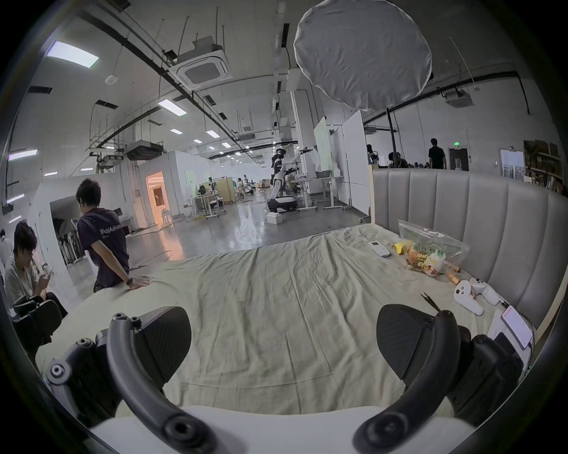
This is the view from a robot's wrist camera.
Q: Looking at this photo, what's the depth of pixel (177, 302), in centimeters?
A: 52.5 centimeters
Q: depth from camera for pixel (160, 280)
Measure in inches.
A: 27.7 inches
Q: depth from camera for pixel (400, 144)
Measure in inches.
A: 251.8 inches
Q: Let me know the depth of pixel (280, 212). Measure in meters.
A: 4.008 meters
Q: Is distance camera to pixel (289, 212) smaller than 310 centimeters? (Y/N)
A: N
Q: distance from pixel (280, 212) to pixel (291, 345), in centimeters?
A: 372.9 centimeters
